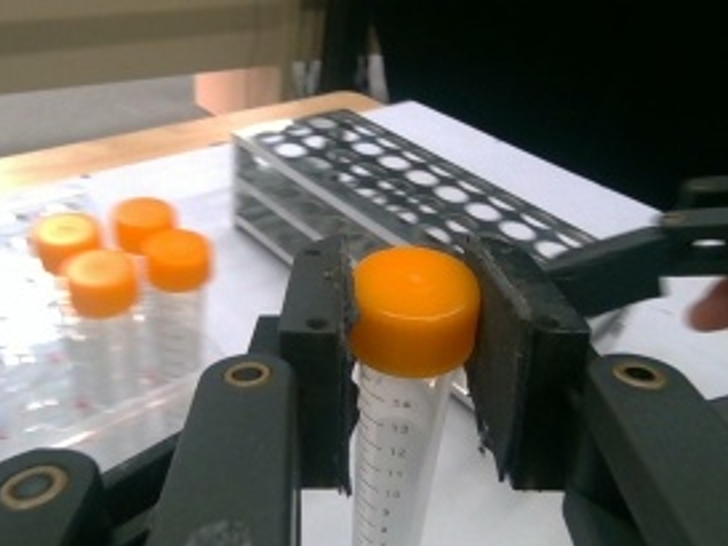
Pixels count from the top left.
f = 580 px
Is the orange-capped tube @ x=145, y=217 closest to the right or left edge of the photo? Return JSON.
=> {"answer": "left"}
A person stands in front of the camera, facing it. Which of their hands, left or right, is farther from the orange cap @ x=174, y=249? Return JSON.
=> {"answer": "left"}
Suppose a fan blew on the orange cap @ x=174, y=249 from the side that faces the centre of the picture. Which way would it get pushed, left or right? Return JSON.
=> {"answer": "left"}
